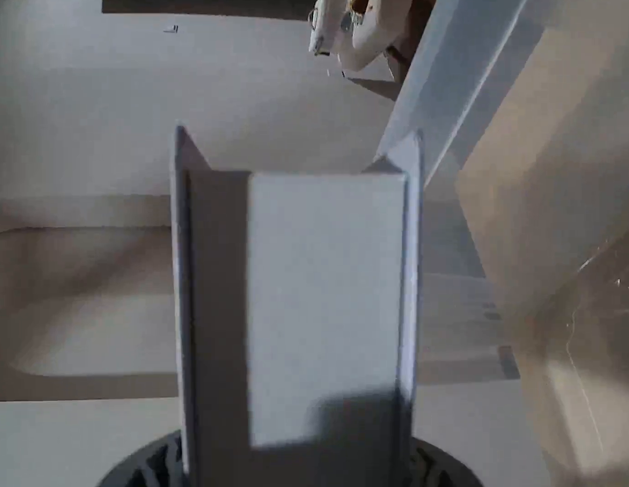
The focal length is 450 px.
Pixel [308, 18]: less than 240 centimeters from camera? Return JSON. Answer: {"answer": false}
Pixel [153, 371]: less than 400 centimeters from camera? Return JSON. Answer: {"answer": true}
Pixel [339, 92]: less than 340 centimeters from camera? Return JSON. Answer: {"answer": true}
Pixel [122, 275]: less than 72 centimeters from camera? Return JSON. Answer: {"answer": false}
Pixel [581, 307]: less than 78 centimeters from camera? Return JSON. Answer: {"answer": true}
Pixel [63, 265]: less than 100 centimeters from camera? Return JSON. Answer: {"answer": false}
